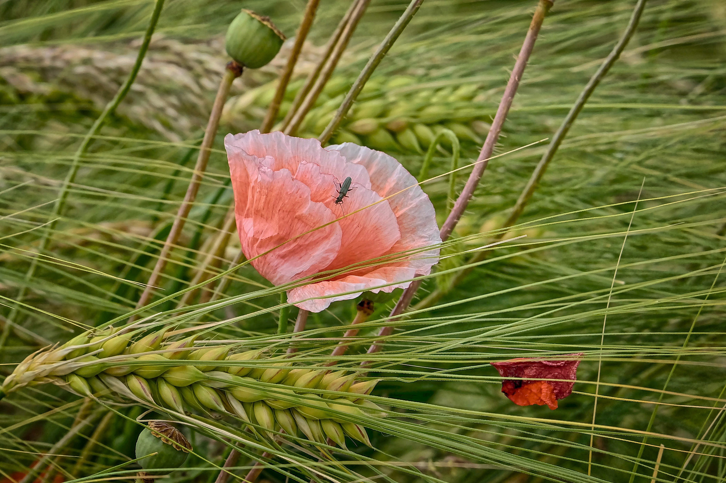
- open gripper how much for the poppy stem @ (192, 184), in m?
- approx. 0.003 m
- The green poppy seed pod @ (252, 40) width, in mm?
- approx. 17 mm
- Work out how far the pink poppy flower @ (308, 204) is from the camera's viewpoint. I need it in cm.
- approx. 16.7 cm
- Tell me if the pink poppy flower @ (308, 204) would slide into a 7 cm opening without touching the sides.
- yep
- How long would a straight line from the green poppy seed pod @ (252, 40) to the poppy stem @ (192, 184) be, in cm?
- approx. 4.9 cm
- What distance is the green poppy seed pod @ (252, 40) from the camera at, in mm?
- approx. 222 mm
